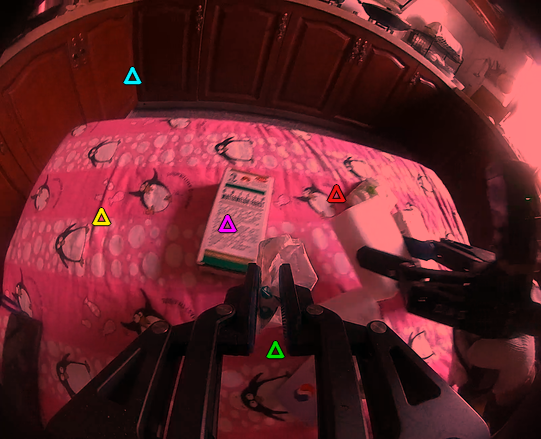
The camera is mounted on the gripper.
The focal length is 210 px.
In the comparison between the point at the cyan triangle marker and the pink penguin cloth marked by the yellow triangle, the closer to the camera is the pink penguin cloth marked by the yellow triangle.
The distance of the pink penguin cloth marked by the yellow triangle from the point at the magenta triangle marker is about 5.8 inches.
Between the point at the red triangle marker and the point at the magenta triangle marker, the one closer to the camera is the point at the magenta triangle marker.
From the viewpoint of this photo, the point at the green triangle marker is 6.3 inches away.
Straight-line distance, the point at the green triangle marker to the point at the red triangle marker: 7.9 inches.
